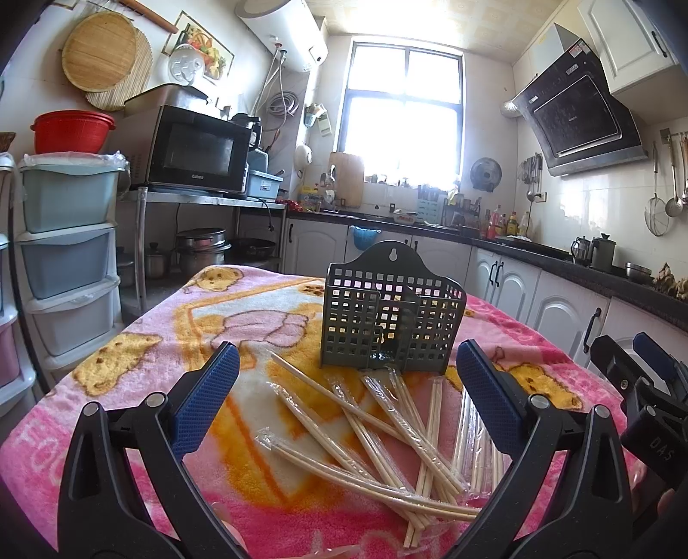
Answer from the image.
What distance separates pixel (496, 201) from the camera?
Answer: I'd say 1945 mm.
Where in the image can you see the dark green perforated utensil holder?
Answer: (392, 311)
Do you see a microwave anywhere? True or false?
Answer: True
